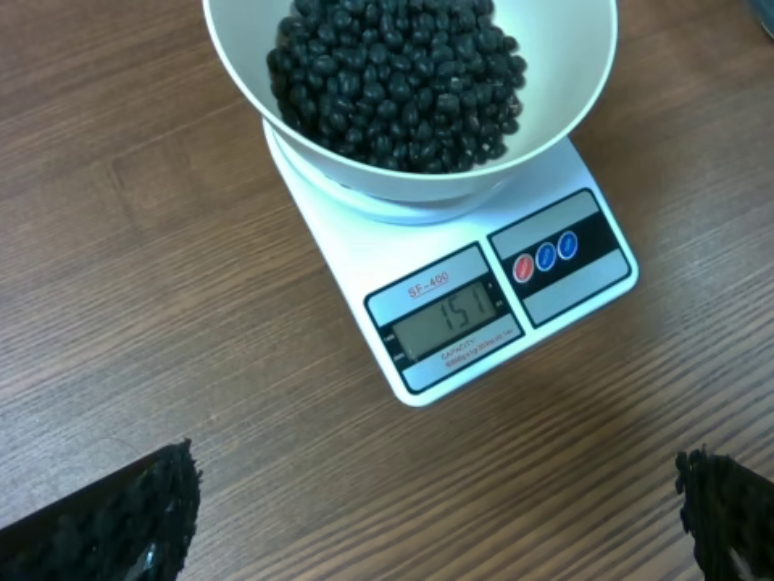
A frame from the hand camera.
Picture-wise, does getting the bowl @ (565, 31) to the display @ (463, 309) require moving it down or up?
Down
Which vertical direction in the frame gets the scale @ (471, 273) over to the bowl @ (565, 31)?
Up
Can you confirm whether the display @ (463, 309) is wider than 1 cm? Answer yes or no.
Yes
